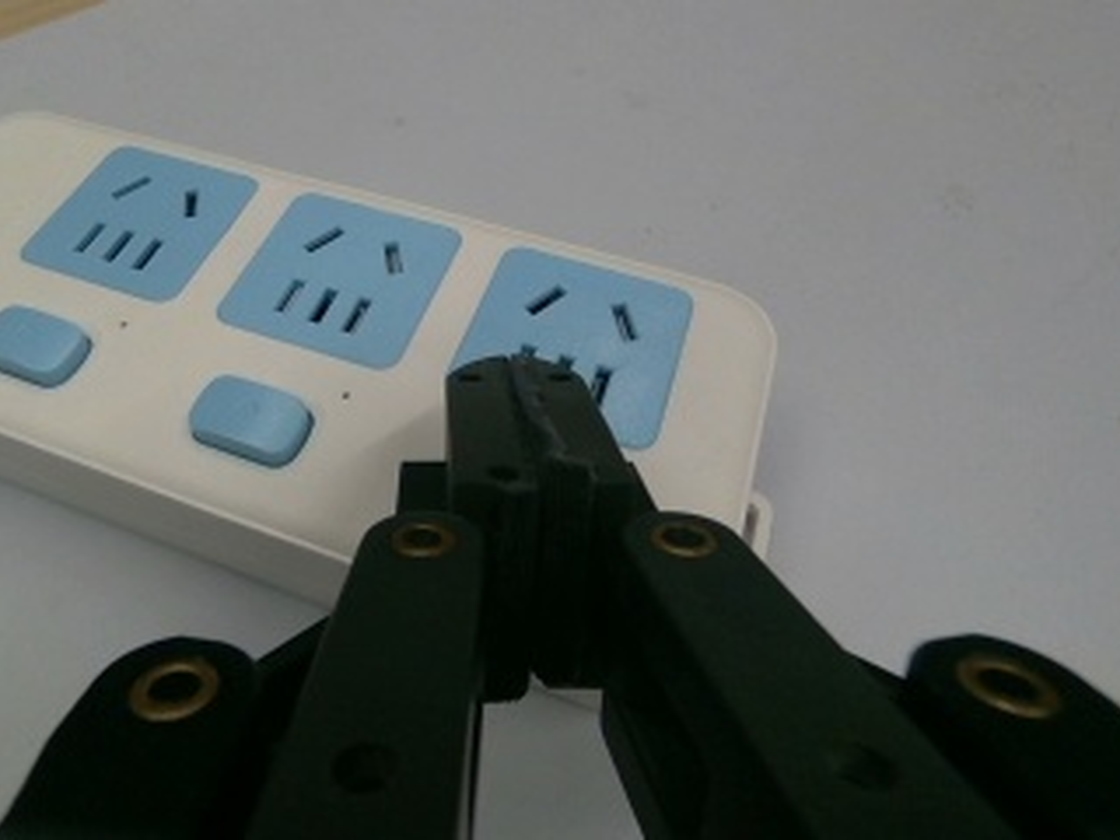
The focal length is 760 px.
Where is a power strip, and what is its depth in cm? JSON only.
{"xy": [162, 323], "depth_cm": 13.0}
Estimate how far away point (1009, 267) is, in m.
0.169
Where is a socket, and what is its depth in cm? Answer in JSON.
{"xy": [586, 316], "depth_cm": 12.7}
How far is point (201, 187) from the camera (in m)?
0.147
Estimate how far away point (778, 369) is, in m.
0.156
